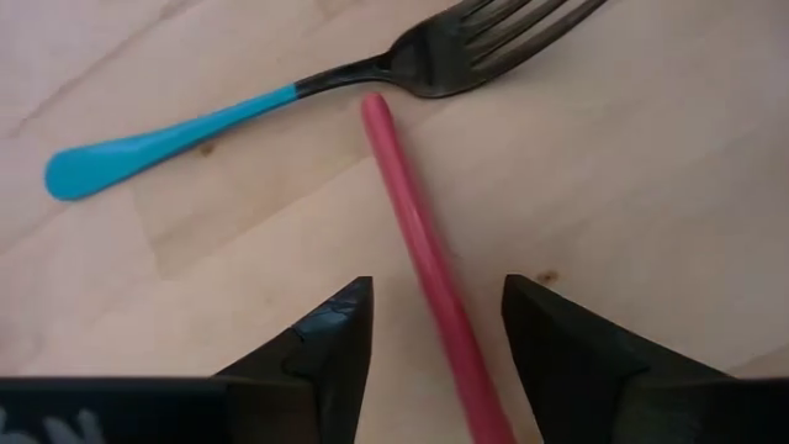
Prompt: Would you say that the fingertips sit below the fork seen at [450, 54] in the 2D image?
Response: yes

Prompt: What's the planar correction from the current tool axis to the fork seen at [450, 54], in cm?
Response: right by 0.6 cm and up by 6.3 cm

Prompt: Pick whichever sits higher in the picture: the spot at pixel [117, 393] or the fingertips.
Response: the fingertips

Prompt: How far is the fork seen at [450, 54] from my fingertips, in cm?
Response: around 7.1 cm

